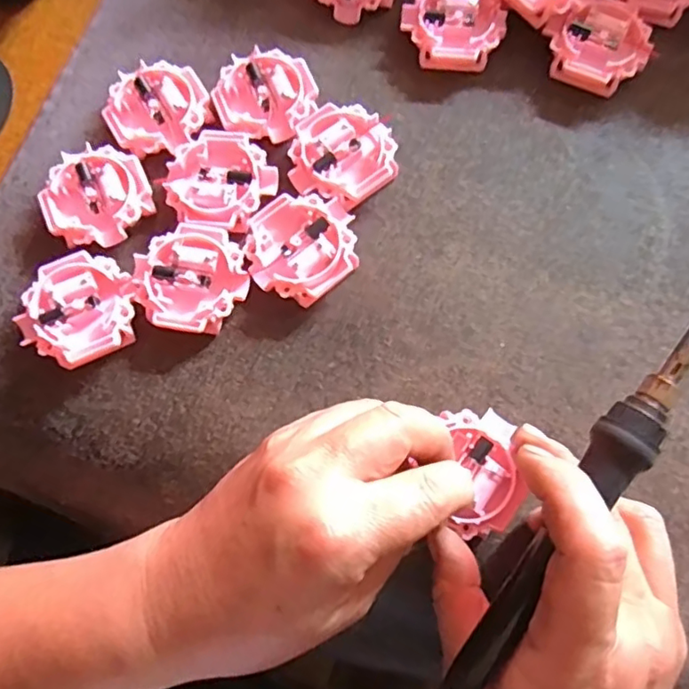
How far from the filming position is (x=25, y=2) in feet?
1.106

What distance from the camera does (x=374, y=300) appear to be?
0.285 meters

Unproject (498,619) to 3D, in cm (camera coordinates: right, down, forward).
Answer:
(5.4, 9.6, 20.2)

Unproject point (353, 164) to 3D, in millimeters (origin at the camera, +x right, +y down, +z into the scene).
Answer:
(5, -93, 296)

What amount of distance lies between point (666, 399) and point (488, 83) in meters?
0.199

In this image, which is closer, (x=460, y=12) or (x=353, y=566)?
(x=353, y=566)

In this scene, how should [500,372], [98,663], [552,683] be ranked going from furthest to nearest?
[500,372] > [98,663] > [552,683]

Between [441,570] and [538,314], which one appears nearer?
[441,570]

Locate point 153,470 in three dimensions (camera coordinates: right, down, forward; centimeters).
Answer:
(-8.9, 5.9, 27.4)

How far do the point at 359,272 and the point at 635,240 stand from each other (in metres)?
0.140

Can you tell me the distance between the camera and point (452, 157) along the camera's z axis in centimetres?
30.1

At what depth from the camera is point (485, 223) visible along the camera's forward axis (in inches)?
11.50

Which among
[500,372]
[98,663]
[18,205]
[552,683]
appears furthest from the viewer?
[18,205]

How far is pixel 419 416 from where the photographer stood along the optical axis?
0.741ft

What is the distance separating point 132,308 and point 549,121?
0.775 ft

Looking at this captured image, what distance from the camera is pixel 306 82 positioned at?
0.998 feet

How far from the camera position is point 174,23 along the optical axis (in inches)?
13.26

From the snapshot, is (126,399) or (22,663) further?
(126,399)

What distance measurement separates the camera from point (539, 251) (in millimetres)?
287

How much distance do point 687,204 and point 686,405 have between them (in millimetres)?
105

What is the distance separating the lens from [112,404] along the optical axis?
278 millimetres

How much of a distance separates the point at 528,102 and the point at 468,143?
0.140ft

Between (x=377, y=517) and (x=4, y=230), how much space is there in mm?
248
